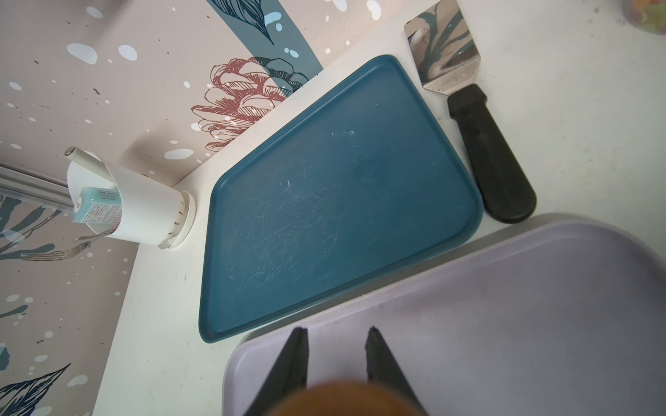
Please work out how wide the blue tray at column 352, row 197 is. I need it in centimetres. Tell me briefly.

I'd estimate 38.1 centimetres.

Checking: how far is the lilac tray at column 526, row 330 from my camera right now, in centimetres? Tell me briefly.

Its depth is about 15.9 centimetres.

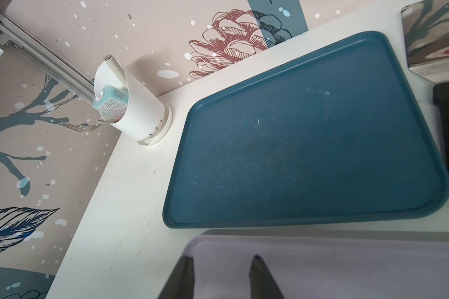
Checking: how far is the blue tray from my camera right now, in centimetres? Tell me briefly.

Its depth is about 31.2 centimetres.

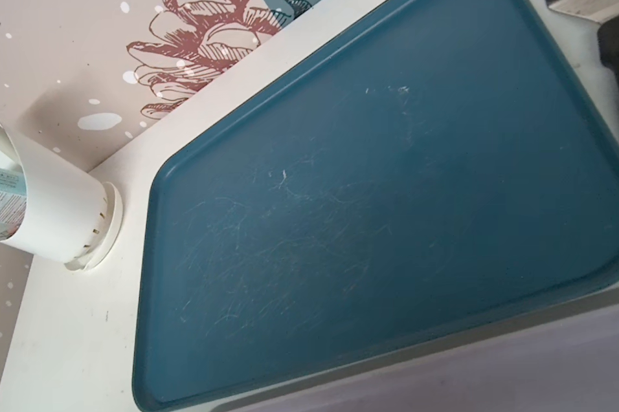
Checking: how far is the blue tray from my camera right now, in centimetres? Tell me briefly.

Its depth is about 29.2 centimetres.

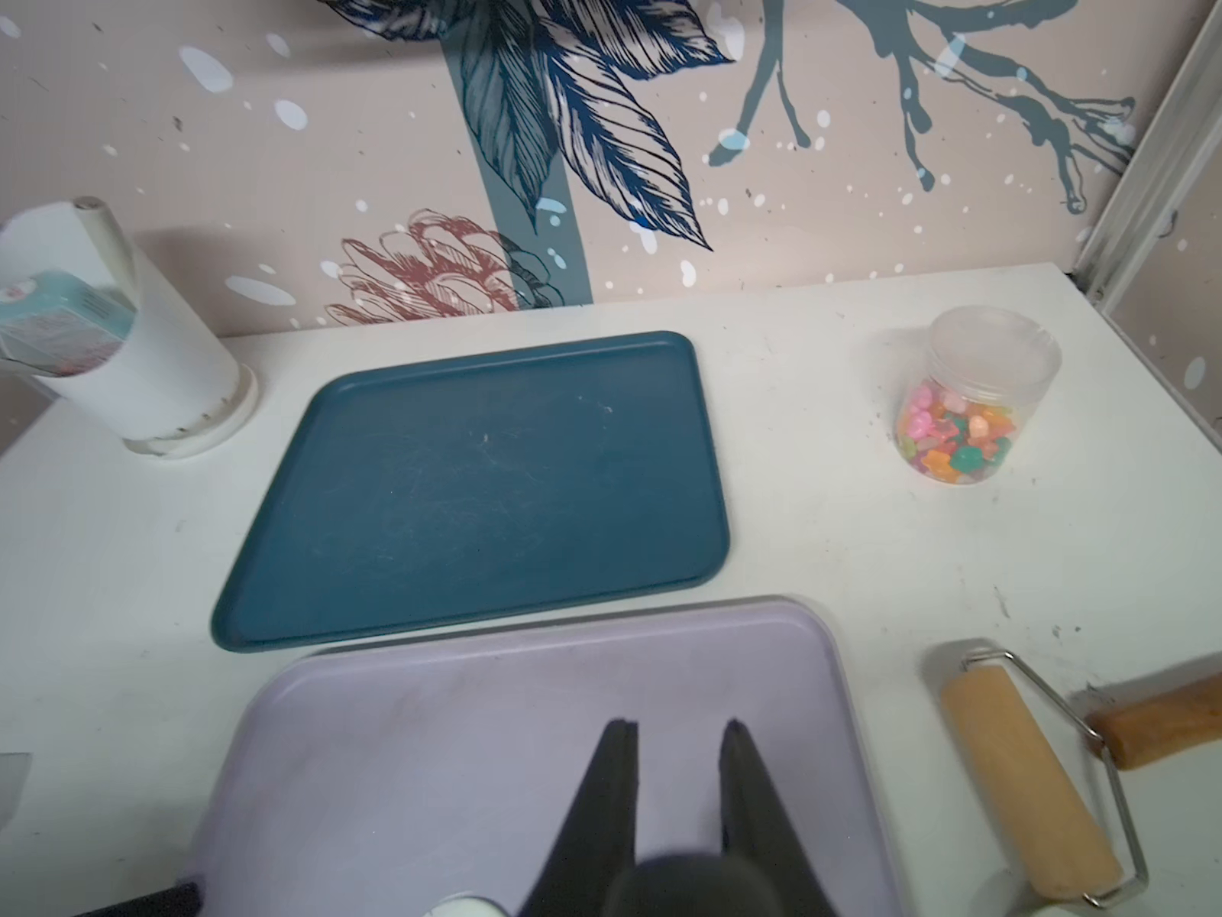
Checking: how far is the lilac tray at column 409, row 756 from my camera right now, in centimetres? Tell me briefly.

Its depth is about 31.4 centimetres.

